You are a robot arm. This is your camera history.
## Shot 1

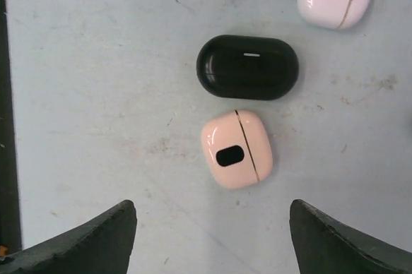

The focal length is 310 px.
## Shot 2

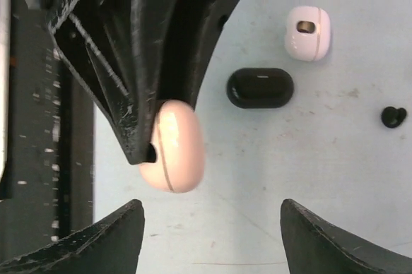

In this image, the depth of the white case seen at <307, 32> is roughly 29.5 cm.
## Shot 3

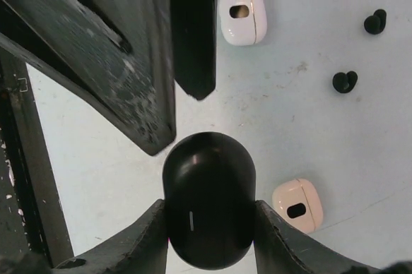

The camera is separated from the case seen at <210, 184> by 12.5 cm.
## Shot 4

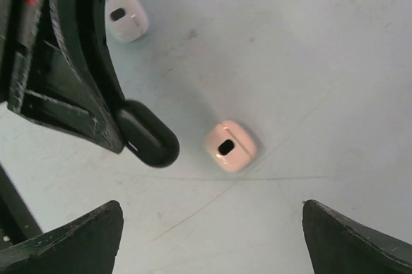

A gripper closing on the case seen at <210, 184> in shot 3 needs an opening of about 4.0 cm.
